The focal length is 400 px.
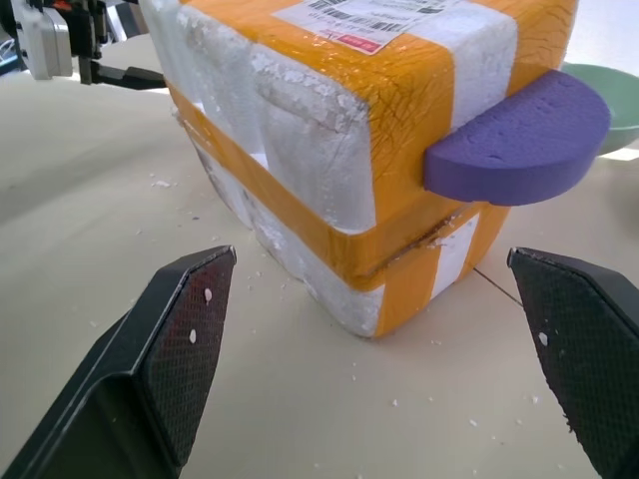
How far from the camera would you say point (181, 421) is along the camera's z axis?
68 millimetres

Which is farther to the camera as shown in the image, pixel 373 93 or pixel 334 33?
pixel 334 33

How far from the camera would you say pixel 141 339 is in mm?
61

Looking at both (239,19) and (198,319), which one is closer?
(198,319)

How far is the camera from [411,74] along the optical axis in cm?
12.5

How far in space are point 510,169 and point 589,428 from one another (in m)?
0.097

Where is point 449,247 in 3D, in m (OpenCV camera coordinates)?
(0.085, 0.006, 0.251)

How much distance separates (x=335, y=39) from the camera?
0.471ft

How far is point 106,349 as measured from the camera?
0.061 m

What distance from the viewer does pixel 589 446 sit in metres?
0.069

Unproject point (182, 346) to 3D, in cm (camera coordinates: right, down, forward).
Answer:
(-2.4, 1.9, 6.9)

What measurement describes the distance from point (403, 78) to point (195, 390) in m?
0.107

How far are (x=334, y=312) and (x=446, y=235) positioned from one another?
0.097 metres

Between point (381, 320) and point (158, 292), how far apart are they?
20.7 cm

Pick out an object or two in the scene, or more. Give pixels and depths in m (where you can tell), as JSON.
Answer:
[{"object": "box", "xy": [379, 119], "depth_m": 0.126}, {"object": "green bowl", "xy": [623, 100]}, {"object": "crate", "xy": [399, 289], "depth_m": 0.244}]

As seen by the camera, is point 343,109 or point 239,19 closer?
point 343,109

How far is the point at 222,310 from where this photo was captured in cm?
9.2

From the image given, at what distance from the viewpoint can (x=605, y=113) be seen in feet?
0.524
